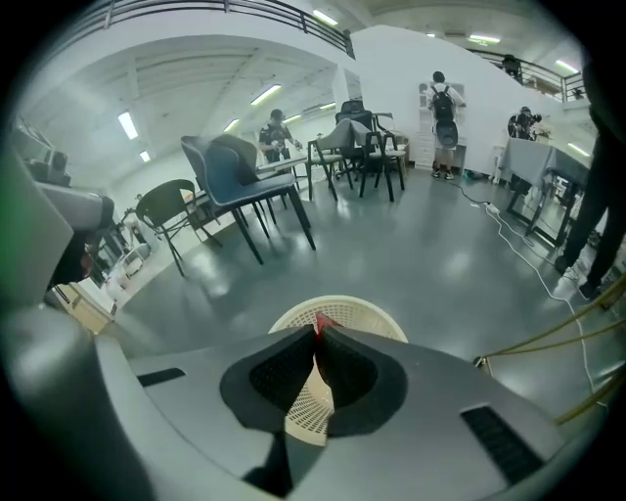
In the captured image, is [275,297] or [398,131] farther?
[398,131]

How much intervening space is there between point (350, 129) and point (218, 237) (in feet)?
5.860

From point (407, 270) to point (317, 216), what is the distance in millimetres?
902

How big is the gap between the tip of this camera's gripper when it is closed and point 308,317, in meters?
0.242

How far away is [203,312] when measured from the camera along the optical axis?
0.692 meters

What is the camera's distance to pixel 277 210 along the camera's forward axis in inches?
66.02

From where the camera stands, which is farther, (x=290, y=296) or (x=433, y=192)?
(x=433, y=192)

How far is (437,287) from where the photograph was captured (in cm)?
56.4

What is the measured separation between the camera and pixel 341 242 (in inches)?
38.00

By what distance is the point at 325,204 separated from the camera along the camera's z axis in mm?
1568

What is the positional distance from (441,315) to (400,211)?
0.954 m

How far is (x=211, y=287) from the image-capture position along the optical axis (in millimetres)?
847

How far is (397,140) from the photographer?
232.0 cm

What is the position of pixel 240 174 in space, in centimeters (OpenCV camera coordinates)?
(-56.5, -58.4, 96.9)

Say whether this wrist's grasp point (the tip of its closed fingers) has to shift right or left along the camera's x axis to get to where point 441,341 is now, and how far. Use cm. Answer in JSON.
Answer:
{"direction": "right", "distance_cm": 46.9}

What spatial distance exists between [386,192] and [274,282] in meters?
1.590

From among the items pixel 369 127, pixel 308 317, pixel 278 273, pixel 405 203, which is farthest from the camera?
pixel 369 127

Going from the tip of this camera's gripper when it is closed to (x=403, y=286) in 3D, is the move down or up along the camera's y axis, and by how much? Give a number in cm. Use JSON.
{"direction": "down", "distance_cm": 10.5}

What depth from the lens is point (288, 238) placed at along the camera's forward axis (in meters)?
1.131

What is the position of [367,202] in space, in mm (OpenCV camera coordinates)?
(532, -511, 1417)

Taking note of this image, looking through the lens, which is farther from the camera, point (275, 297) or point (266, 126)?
point (266, 126)

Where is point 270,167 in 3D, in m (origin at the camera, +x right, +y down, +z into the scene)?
(-0.641, -1.212, 1.905)

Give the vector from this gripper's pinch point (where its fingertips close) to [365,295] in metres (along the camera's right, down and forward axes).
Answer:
(0.232, 0.139, 0.522)

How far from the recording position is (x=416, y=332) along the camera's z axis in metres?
0.450

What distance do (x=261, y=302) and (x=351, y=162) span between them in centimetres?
248.8

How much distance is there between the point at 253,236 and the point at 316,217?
596mm

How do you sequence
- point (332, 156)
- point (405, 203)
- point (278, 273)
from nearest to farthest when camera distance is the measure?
point (278, 273)
point (405, 203)
point (332, 156)
